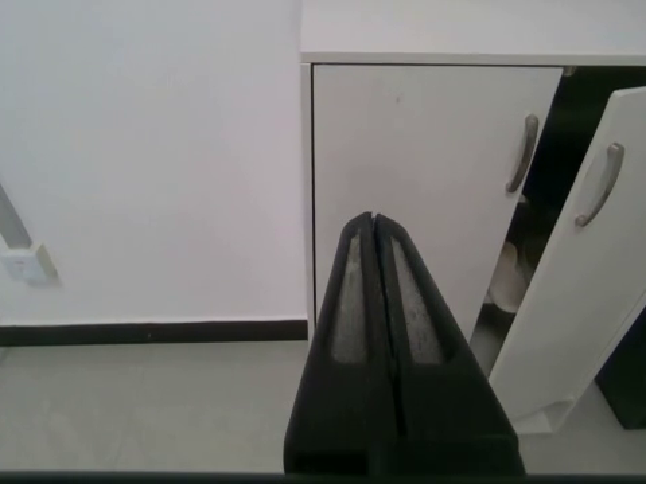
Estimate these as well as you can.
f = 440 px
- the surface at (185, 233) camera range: 88.7 centimeters
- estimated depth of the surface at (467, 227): 54.2 centimeters
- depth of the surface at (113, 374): 102.3 centimeters
